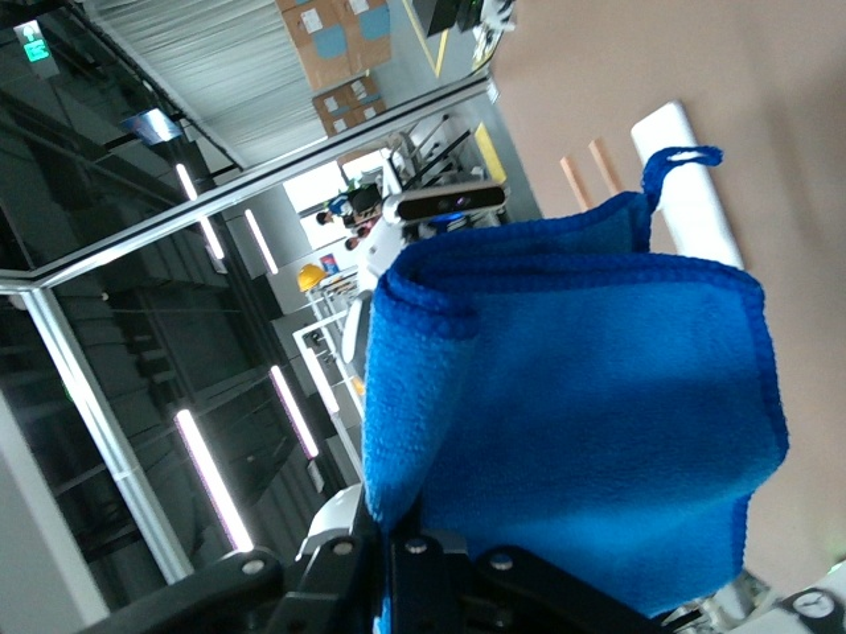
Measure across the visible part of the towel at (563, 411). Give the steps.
True size ≈ 12.9 cm
Endpoints: (363, 473), (772, 348)
Size in pixels = √((772 - 363)² + (473 - 348)²) = 428 px
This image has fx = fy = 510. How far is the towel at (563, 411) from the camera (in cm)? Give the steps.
Distance from the camera = focal length × true size / size in pixels = 510 × 12.9 / 428 = 15.4 cm
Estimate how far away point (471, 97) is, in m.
1.21
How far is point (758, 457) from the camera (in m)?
0.15
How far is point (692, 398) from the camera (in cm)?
15.6
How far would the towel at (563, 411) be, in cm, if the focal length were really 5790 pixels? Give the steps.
Distance from the camera = focal length × true size / size in pixels = 5790 × 12.9 / 428 = 174.5 cm
